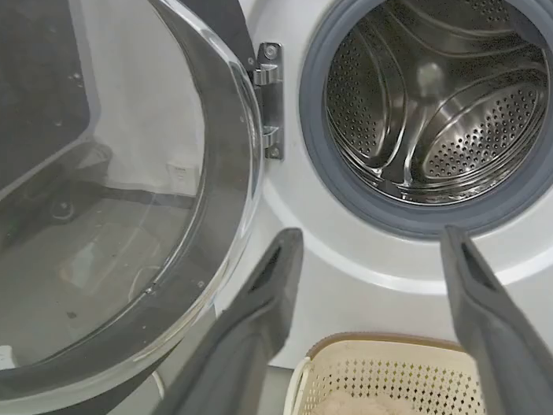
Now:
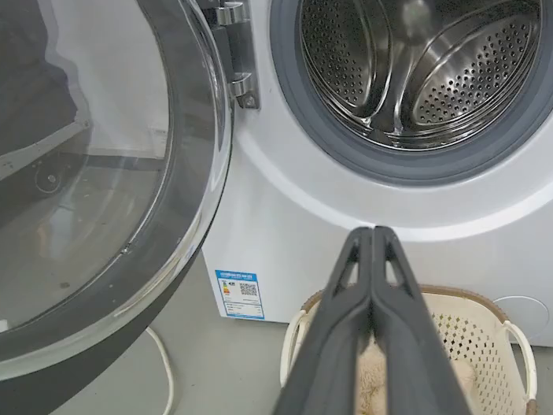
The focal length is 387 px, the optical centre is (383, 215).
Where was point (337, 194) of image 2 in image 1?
[349, 243]
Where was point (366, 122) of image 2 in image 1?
[377, 172]
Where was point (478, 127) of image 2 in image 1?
[486, 185]
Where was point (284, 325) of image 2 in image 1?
[288, 371]
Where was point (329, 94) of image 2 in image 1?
[344, 145]
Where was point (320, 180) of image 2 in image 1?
[334, 229]
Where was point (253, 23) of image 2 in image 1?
[285, 83]
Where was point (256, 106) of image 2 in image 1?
[279, 157]
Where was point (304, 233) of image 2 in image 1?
[314, 279]
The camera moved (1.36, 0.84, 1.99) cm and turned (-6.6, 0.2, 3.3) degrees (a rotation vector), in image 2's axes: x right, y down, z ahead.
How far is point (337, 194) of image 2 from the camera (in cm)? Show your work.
In image 1: (349, 243)
Lens distortion: small
Corrected for the turn = (349, 243) rotated by (6.6, -0.2, -3.3) degrees = (348, 200)
Parallax in x = 348 - 337 = 11 px
Pixels from centre = 348 - 383 = -35 px
Depth = (focal length * move right - pixels from centre * move ahead) / parallax = (387 * 1.36 - (-35) * 1.99) / 11 = (526.32 - (-69.65)) / 11 = 595.97 / 11 = 54.2 cm
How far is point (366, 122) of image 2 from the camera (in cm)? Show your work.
In image 1: (377, 172)
Lens distortion: small
Corrected for the turn = (377, 172) rotated by (6.6, -0.2, -3.3) degrees = (372, 127)
Parallax in x = 372 - 366 = 6 px, too small to triangulate
Estimated depth ≈ 52.1 cm
